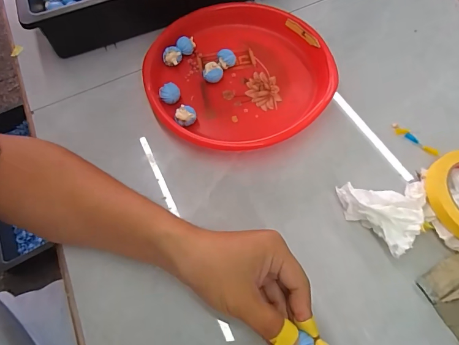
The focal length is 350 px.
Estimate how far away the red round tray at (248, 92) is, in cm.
49.0
